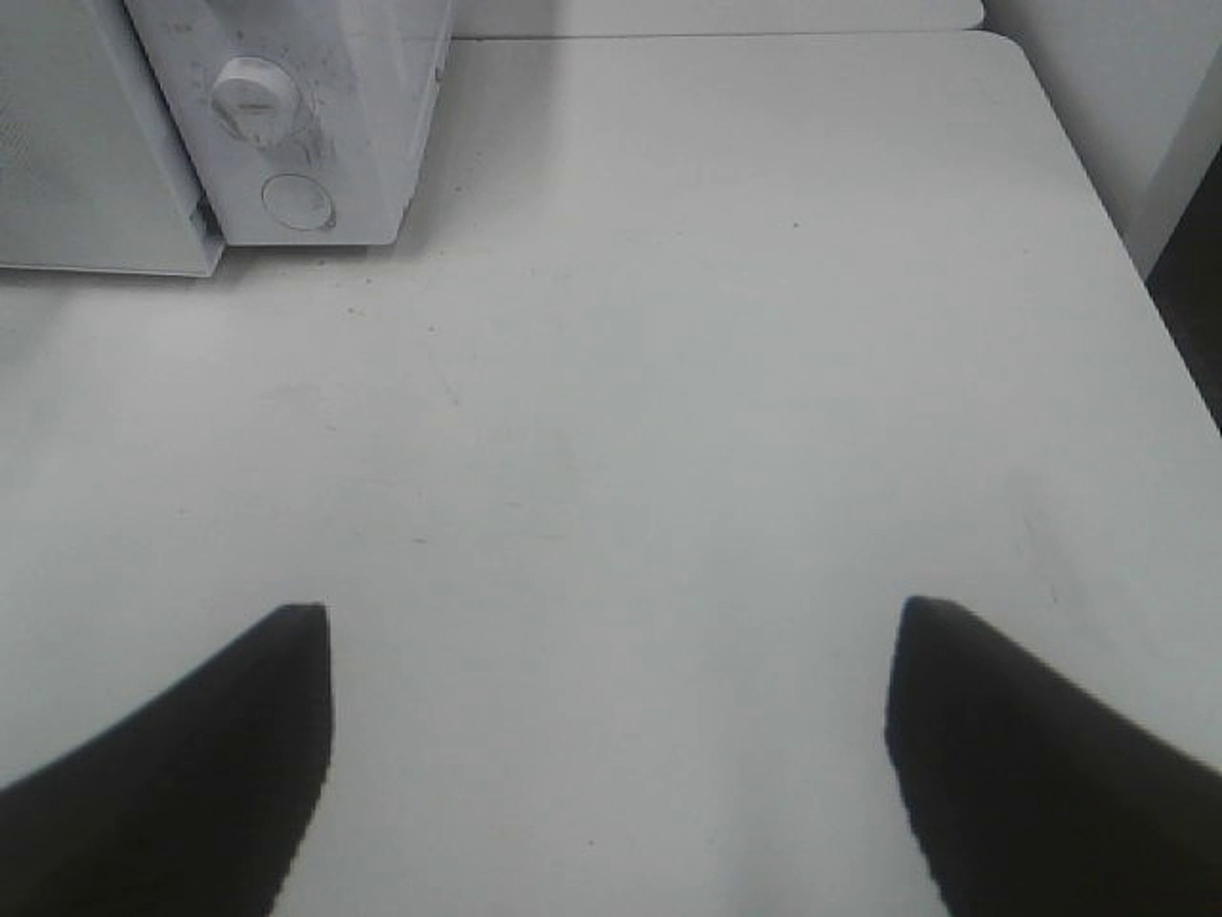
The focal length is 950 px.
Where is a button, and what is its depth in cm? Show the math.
Position in the image: (294, 199)
Edges: (264, 202), (333, 202)
Size in the image = 333 - 264 = 69 px
True size ≈ 3.6 cm
Distance = focal length * true size / size in the image = 950 * 3.6 / 69 = 49.6 cm
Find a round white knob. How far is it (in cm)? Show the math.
Position in the image: (256, 96)
Edges: (240, 138), (277, 65)
Size in the image = sqrt((277 - 240)^2 + (138 - 65)^2) = 82 px
True size ≈ 3.8 cm
Distance = focal length * true size / size in the image = 950 * 3.8 / 82 = 44.0 cm
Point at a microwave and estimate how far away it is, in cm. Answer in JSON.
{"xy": [176, 132], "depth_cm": 47.8}
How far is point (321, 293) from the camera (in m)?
0.52
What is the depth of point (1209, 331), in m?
0.63
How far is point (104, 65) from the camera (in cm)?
44.2
